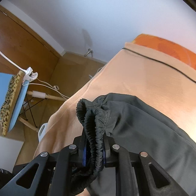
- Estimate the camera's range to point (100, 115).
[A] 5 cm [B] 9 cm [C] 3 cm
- B
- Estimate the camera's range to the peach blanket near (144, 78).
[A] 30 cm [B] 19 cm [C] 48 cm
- B
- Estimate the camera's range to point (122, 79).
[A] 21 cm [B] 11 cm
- A
